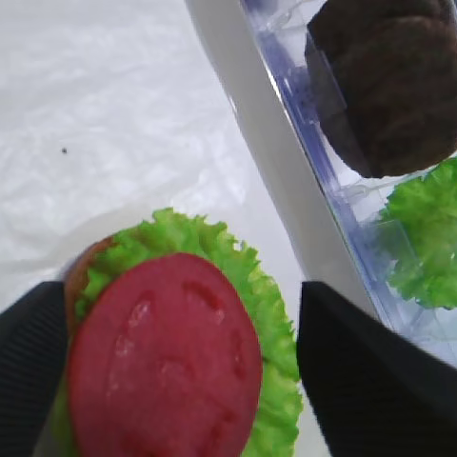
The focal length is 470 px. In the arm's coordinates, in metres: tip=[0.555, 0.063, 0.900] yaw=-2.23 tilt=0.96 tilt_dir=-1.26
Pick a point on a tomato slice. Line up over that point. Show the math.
Tomato slice: at (165, 362)
Where the gripper would land: (106, 329)
Gap right in the image ≈ 0.025 m
Gap up in the image ≈ -0.010 m
Image right, in the arm's axes = (cos(yaw), sin(yaw)) = (cos(-2.23), sin(-2.23)) = (-0.612, -0.790)
Image up, in the arm's axes = (-sin(yaw), cos(yaw)) = (0.790, -0.612)
Move = gap right × image right + gap up × image up = 0.025 × (-0.612, -0.790) + (-0.010) × (0.790, -0.612) = (-0.023, -0.014) m
Target = tip + move = (0.555, 0.063) + (-0.023, -0.014) = (0.532, 0.049) m
Distance to move = √((-0.023)² + (-0.014)²) = 0.027 m
Lined up already (within 0.02 m)? 0.027 ≥ 0.02, so no
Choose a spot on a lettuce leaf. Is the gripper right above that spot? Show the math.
Lettuce leaf: at (173, 232)
Where the gripper would land: (106, 329)
Gap right in the image ≈ 0.031 m
Gap up in the image ≈ 0.039 m
Image right, in the arm's axes = (cos(yaw), sin(yaw)) = (cos(-2.23), sin(-2.23)) = (-0.612, -0.790)
Image up, in the arm's axes = (-sin(yaw), cos(yaw)) = (0.790, -0.612)
Move = gap right × image right + gap up × image up = 0.031 × (-0.612, -0.790) + 0.039 × (0.790, -0.612) = (0.012, -0.048) m
Target = tip + move = (0.555, 0.063) + (0.012, -0.048) = (0.567, 0.015) m
Distance to move = √(0.012² + (-0.048)²) = 0.049 m
Lined up (within 0.02 m)? 0.049 ≥ 0.02, so no
